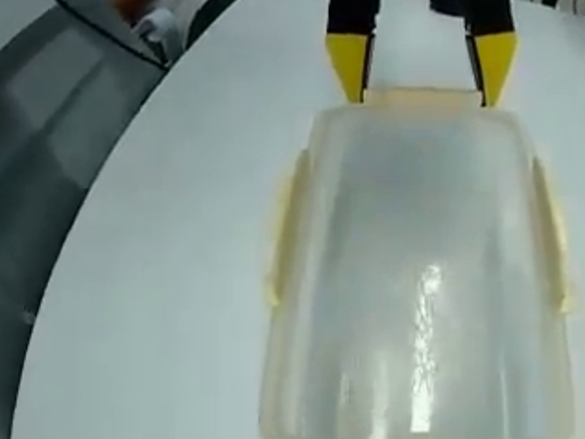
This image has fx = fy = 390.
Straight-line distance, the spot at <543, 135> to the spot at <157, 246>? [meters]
0.334

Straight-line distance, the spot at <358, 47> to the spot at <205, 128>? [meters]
0.209

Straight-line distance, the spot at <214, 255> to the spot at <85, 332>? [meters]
0.119

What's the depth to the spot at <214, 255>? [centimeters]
27.1

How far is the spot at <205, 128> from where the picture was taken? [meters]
0.356

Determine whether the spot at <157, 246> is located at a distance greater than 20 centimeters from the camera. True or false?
True.

